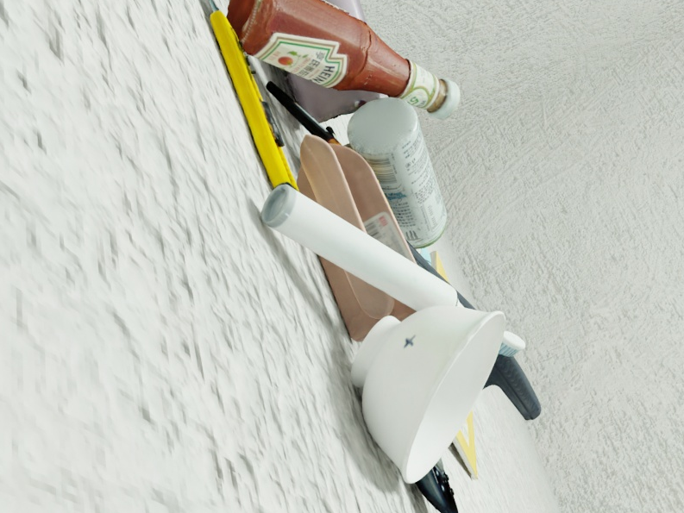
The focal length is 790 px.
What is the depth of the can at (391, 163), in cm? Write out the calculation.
Edge pixels: (374, 100), (420, 248)
Physical size across the view ≈ 13.3 cm
Size in the image = √((420 - 374)² + (248 - 100)²) = 155 px
Depth = focal length × physical size / size in the image = 790 × 13.3 / 155 = 67.8 cm
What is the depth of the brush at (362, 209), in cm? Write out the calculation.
Edge pixels: (307, 134), (380, 319)
Physical size across the view ≈ 14.0 cm
Size in the image = √((380 - 307)² + (319 - 134)²) = 199 px
Depth = focal length × physical size / size in the image = 790 × 14.0 / 199 = 55.6 cm
